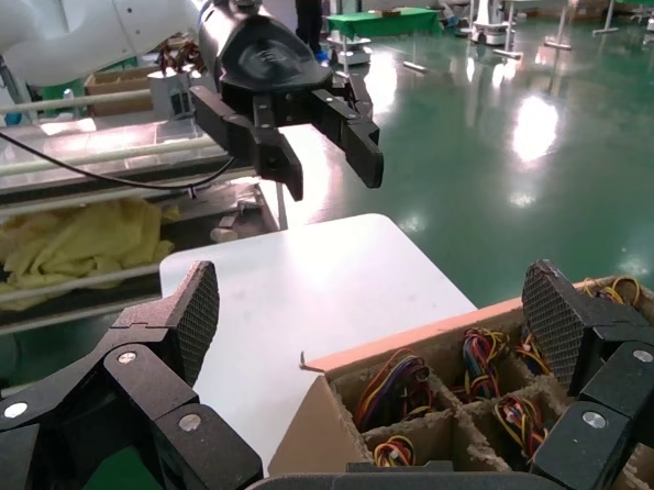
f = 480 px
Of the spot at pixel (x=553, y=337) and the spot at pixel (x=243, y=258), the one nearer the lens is the spot at pixel (x=553, y=337).
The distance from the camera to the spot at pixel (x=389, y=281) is thirty-nine inches.
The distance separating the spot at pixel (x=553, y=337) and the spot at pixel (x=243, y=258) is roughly thirty-nine inches.
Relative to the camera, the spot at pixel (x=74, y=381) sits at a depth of four inches.
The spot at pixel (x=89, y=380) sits four inches from the camera.
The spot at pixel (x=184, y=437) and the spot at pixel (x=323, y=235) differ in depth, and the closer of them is the spot at pixel (x=184, y=437).
